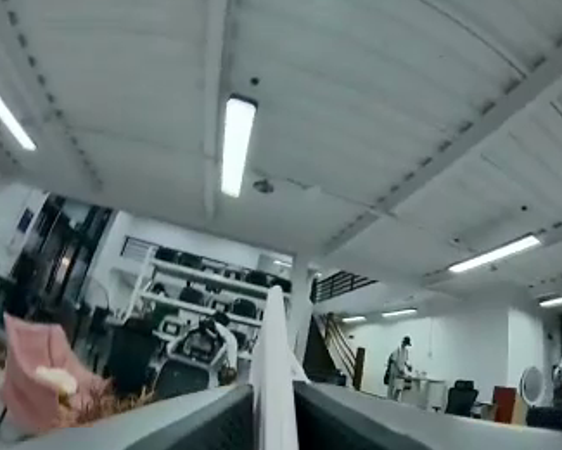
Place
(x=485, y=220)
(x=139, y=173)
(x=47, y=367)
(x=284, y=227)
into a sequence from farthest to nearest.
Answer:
(x=284, y=227)
(x=139, y=173)
(x=485, y=220)
(x=47, y=367)

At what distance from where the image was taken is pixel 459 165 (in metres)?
1.892

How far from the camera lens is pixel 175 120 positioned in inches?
89.86

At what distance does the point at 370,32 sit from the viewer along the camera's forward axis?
1.388 metres

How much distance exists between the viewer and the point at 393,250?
12.346ft

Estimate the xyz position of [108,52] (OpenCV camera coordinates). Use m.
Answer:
(-1.334, -1.414, 1.667)

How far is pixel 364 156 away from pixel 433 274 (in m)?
3.011

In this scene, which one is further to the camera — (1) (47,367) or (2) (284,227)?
(2) (284,227)

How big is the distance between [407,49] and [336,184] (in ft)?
4.950

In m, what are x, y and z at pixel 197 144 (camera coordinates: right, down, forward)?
(-0.831, -0.831, 2.551)

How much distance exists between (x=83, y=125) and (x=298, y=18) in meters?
2.505

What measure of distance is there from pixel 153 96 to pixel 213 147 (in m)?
0.712

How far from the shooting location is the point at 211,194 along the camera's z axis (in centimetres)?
299.8

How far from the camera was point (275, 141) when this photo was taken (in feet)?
7.775

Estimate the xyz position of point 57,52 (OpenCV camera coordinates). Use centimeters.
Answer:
(-186.2, -155.5, 161.9)

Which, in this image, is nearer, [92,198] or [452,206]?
[452,206]

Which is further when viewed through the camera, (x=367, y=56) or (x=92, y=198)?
(x=92, y=198)

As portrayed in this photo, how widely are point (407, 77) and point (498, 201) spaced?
5.802 ft

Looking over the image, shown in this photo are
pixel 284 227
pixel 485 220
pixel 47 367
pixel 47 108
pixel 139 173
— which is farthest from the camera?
pixel 284 227

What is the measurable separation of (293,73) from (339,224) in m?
2.112

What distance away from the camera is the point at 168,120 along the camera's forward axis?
229.7cm

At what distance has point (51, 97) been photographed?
6.733 feet

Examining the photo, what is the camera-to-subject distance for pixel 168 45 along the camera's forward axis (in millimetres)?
1629
